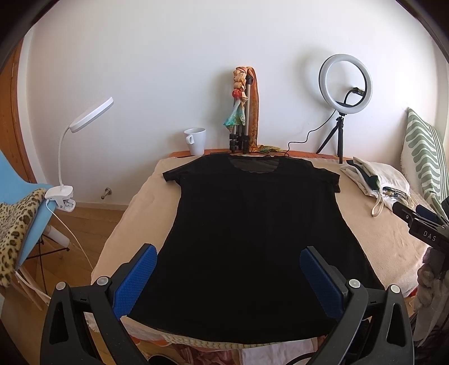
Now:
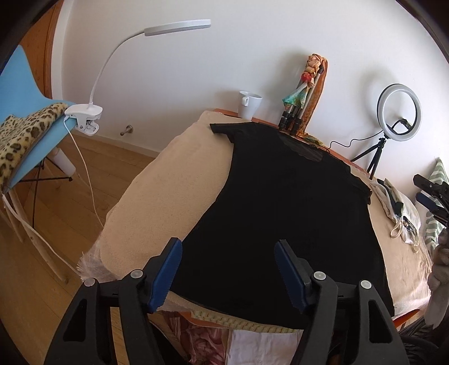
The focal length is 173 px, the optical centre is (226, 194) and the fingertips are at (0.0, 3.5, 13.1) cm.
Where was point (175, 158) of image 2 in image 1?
[134, 216]
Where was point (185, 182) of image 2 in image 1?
[142, 235]
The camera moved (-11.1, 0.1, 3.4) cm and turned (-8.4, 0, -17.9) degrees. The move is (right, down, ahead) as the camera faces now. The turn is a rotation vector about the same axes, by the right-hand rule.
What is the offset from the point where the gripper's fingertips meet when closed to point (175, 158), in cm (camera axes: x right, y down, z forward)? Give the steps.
In image 1: (134, 216)
Lens distortion: too large to triangulate
Depth by eye ≈ 32.1 cm
Right of the camera ≈ -9.9 cm
Down from the camera ≈ -6.9 cm
From the fingertips = (right, down, depth) - fingertips = (-9.9, -6.9, 32.1) - (0.0, 3.5, 13.1) = (-9.9, -10.4, 19.0) cm
Between the fingers? no
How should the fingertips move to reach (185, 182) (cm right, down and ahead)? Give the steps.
In image 1: (142, 235)
Lens distortion: too large to triangulate
Depth by eye ≈ 28.3 cm
Right of the camera ≈ -6.9 cm
Down from the camera ≈ -2.0 cm
From the fingertips = (right, down, depth) - fingertips = (-6.9, -2.0, 28.3) - (0.0, 3.5, 13.1) = (-6.9, -5.5, 15.2) cm
Between the fingers? no
